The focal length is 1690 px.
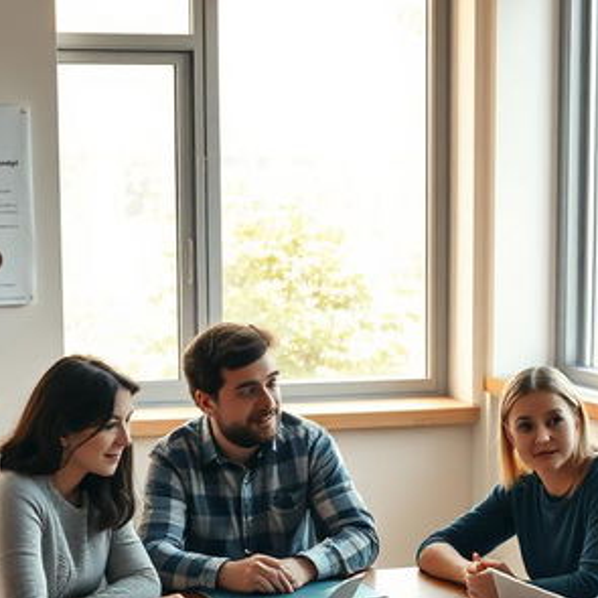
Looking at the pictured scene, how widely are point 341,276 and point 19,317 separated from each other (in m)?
1.20

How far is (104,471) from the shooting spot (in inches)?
140

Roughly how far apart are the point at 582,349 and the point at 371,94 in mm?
1190

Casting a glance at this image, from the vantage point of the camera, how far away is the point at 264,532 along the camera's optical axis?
4.08 m

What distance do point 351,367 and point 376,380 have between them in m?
0.10

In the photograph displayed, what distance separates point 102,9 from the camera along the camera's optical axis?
585cm

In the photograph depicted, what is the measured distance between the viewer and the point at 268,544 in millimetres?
4083

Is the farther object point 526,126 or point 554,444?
point 526,126

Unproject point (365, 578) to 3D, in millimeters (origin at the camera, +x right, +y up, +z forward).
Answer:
(148, -623, 3738)

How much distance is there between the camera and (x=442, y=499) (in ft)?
19.8

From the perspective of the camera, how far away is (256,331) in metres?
4.10

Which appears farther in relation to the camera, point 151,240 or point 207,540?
point 151,240

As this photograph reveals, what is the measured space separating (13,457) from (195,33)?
8.91 ft

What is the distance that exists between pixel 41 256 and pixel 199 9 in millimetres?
1046

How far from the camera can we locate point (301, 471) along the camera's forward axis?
13.5 feet

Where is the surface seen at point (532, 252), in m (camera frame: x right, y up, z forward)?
(0.83, 0.17, 6.00)

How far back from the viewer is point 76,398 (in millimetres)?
3533

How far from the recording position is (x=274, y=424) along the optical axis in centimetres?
404

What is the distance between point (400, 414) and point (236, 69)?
1.33m

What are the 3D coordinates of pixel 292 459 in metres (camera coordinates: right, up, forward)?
(-0.02, -0.39, 4.11)
